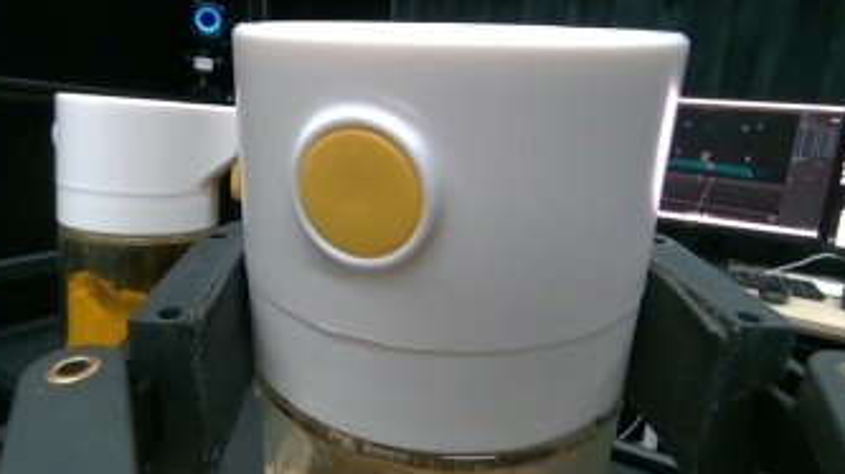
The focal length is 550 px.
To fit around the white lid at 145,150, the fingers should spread 52 mm.
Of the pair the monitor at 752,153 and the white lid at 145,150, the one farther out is the monitor.
